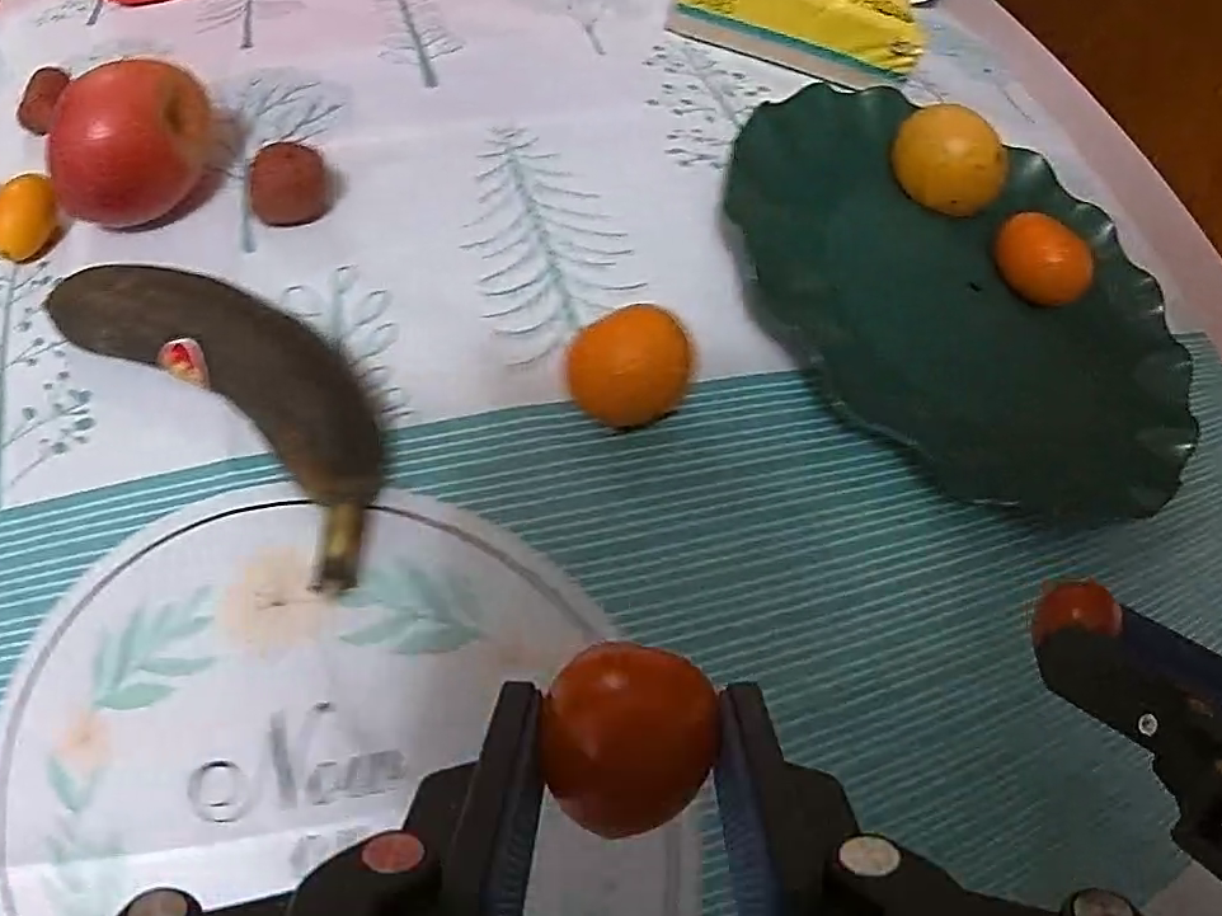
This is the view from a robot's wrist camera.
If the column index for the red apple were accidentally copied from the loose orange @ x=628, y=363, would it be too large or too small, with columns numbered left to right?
too large

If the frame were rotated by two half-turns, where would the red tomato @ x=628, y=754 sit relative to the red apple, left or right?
right

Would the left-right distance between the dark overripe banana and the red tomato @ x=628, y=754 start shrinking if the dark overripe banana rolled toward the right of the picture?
yes

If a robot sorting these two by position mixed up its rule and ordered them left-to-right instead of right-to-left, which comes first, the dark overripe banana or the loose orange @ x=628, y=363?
the dark overripe banana

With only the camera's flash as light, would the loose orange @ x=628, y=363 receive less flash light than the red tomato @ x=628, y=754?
yes

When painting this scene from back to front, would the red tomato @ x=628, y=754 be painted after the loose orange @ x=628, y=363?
yes

